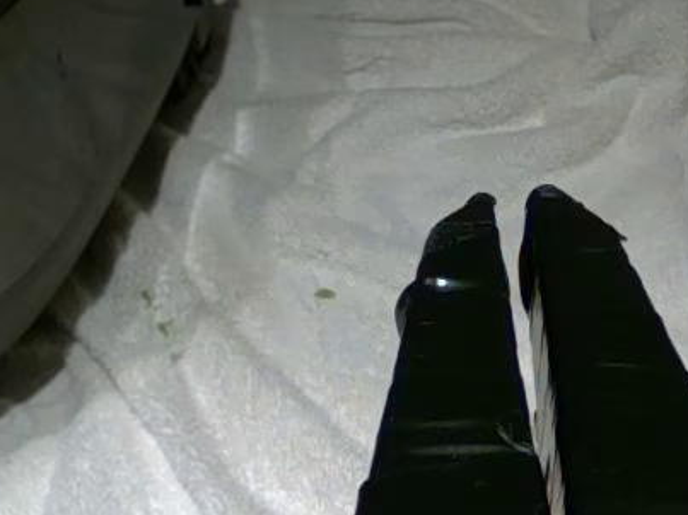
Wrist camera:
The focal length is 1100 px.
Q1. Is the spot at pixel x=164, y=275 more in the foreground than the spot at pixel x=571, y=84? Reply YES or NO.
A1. YES.

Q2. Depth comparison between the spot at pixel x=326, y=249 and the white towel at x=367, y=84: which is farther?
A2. The white towel at x=367, y=84.

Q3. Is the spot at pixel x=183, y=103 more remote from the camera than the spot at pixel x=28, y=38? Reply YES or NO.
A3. YES.

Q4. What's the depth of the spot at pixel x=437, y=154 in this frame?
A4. 535 mm.

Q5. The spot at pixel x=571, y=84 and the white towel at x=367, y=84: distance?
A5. 105 mm.

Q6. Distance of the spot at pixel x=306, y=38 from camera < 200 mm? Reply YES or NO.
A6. NO.

